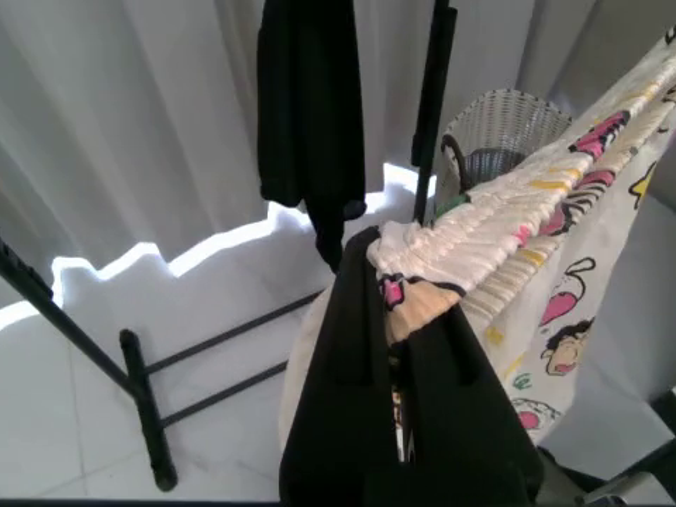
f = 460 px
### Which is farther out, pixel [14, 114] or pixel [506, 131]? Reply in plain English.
Pixel [506, 131] lies farther out.

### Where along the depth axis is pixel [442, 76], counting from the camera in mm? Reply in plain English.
740 millimeters or so.

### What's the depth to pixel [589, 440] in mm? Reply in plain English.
995 millimeters, roughly.

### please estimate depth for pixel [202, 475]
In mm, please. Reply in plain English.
Roughly 936 millimeters.

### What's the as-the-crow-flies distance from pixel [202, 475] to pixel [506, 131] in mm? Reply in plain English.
Just about 1005 millimeters.

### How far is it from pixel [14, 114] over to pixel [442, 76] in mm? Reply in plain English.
roughly 816 millimeters

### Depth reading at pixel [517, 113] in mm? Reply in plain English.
It's roughly 1019 millimeters from the lens.

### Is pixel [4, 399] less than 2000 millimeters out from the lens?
Yes.

